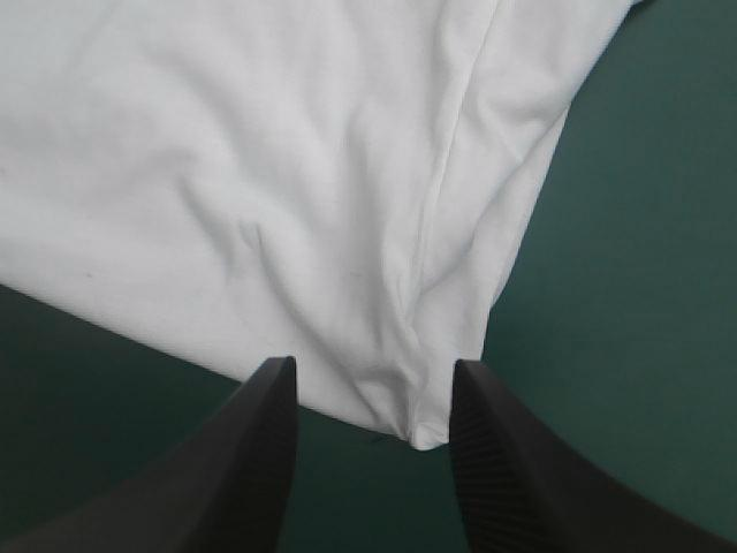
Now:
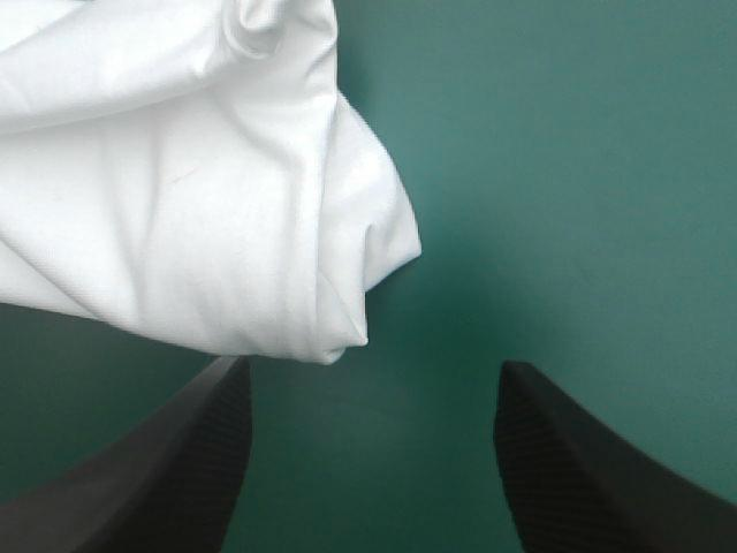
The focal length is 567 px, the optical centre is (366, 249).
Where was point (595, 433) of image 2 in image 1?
on the gripper
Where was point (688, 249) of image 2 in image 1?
out of view
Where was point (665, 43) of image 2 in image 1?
out of view
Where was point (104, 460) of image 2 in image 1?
on the gripper
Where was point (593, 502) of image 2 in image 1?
on the gripper
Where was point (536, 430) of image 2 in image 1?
on the gripper
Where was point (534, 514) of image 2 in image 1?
on the gripper
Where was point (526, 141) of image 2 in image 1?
out of view
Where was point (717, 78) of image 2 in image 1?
out of view
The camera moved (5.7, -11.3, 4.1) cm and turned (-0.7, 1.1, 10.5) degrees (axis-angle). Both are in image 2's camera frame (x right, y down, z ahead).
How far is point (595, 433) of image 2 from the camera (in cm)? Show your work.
In image 1: it moves with the camera, so can't triangulate
Estimated depth ≈ 8.9 cm
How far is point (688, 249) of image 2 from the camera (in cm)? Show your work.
In image 1: out of view, so can't triangulate
Estimated depth ≈ 20.5 cm
